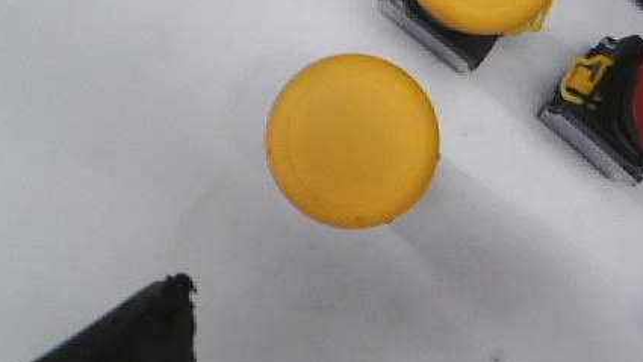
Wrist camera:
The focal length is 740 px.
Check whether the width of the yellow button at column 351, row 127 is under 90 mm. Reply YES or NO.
YES
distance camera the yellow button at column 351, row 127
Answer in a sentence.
Seen from the camera, the yellow button at column 351, row 127 lies at a depth of 160 mm.
